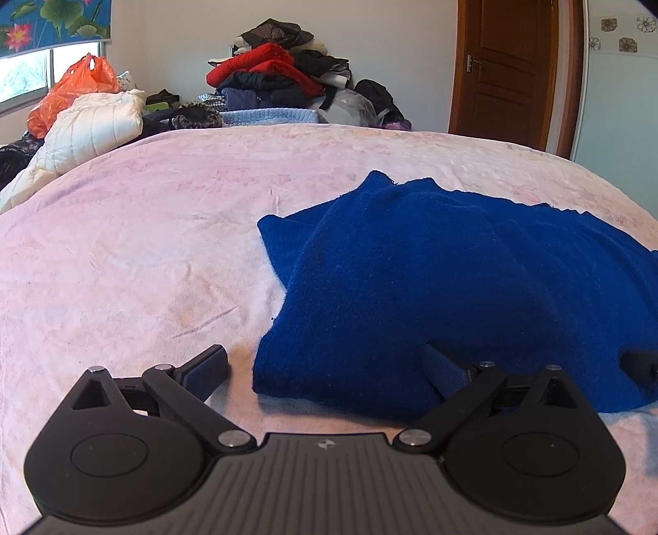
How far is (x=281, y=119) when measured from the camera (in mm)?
860

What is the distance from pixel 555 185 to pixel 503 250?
15.65 inches

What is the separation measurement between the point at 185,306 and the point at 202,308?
0.038 ft

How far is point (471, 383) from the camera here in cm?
8.0

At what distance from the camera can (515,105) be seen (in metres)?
1.840

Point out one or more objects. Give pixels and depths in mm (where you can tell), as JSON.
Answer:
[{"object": "dark blue knitted sweater", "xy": [452, 280], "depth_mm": 165}, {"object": "white quilted jacket", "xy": [86, 131], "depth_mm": 514}, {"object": "orange bag", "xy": [69, 98]}, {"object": "pink bed", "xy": [144, 246], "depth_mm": 229}, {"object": "brown door", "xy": [501, 69], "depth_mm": 1699}]

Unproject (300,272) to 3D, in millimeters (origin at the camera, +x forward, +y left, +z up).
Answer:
(165, 14, 1)

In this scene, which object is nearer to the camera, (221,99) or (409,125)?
(221,99)

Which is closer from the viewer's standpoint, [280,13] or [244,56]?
[244,56]

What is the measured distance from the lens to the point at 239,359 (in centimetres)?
14.9

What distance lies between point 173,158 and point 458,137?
2.035ft

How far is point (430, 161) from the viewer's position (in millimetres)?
451

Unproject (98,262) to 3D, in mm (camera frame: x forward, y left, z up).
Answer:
(208, 192, 9)

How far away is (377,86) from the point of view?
189.1cm

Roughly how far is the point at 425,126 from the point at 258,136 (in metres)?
2.000

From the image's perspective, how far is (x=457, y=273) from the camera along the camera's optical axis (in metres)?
0.168

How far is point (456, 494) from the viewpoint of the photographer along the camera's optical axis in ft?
0.130

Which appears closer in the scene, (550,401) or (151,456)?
(151,456)
